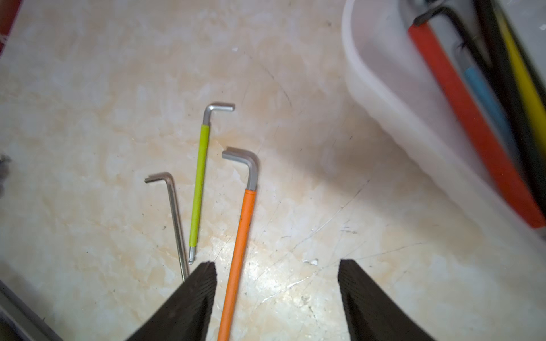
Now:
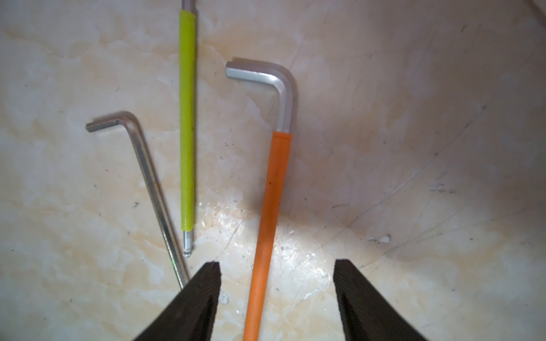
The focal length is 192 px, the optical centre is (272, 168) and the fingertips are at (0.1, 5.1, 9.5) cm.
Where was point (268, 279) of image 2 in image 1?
[240, 286]
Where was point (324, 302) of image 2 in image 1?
[276, 306]
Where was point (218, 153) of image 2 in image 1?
[215, 199]
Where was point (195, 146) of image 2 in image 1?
[202, 194]
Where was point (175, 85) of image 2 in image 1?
[195, 160]
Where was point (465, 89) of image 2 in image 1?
[355, 170]
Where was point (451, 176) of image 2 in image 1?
[352, 222]
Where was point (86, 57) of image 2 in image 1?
[151, 142]
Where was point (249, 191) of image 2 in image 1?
[231, 224]
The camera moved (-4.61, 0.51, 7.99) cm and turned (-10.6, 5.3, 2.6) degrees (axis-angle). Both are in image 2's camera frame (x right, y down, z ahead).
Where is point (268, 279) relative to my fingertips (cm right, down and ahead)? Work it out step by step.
Same point in image 1: (240, 286)
Lens distortion: small
With the camera's turn undone = (240, 286) rotated by (10.6, -5.3, -2.6) degrees = (229, 245)
Disparity in x = 229 − 268 = -39 px
Pixels from centre = 229 − 272 = -43 px
Depth = (focal length × move right − pixels from centre × move ahead) / disparity = (192 × (-4.61) − (-43) × 7.99) / (-39) = (-885.12 − (-343.57)) / (-39) = -541.55 / (-39) = 13.9 cm
Right of the camera ≈ -0.3 cm
Down from the camera ≈ 7.5 cm
Offset = (right, down, depth) − fingertips = (-0.3, 7.5, 13.9) − (0.1, 5.1, 9.5) = (-0.4, 2.4, 4.4) cm
Between the fingers? no
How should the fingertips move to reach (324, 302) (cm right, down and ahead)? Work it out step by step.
Same point in image 1: (276, 306)
Lens distortion: small
With the camera's turn undone = (276, 306) rotated by (10.6, -5.3, -2.6) degrees = (264, 258)
Disparity in x = 264 − 324 = -60 px
Pixels from centre = 264 − 272 = -8 px
Depth = (focal length × move right − pixels from centre × move ahead) / disparity = (192 × (-4.61) − (-8) × 7.99) / (-60) = (-885.12 − (-63.92)) / (-60) = -821.2 / (-60) = 13.7 cm
Right of the camera ≈ 3.7 cm
Down from the camera ≈ 8.9 cm
Offset = (right, down, depth) − fingertips = (3.7, 8.9, 13.7) − (0.1, 5.1, 9.5) = (3.6, 3.8, 4.2) cm
Between the fingers? no
